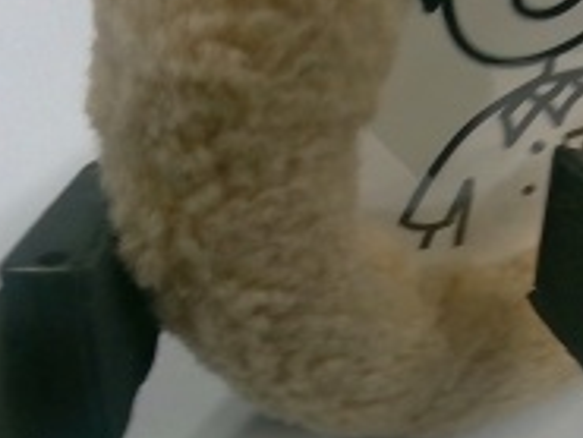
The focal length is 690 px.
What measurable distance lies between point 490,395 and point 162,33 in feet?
0.265

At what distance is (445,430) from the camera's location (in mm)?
122

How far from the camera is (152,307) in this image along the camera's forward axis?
8.8 cm

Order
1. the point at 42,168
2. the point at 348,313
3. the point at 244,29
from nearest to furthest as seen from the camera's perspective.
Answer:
the point at 244,29 < the point at 348,313 < the point at 42,168

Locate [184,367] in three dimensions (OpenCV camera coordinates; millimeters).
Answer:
(-20, 28, 131)

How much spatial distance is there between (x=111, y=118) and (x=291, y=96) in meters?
0.021

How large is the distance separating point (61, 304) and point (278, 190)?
26 mm

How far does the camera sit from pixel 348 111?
0.242ft

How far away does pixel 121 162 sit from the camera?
77mm

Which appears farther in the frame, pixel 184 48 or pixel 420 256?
pixel 420 256

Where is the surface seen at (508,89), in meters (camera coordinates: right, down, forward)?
(0.031, -0.018, 0.096)

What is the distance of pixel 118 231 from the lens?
0.082 m

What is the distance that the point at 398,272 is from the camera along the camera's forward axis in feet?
0.323

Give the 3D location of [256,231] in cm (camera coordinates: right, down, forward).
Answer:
(-0.4, 0.1, 7.8)

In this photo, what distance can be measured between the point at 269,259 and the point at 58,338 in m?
0.025

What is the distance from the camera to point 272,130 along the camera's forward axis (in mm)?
73

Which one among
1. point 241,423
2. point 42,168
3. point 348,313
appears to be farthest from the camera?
point 42,168

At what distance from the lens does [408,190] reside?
0.101 m

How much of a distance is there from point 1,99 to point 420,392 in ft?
0.399

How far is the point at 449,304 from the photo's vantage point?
0.105m

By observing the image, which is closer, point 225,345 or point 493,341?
point 225,345

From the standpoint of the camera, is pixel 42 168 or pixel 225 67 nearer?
pixel 225 67

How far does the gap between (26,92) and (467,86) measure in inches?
4.52
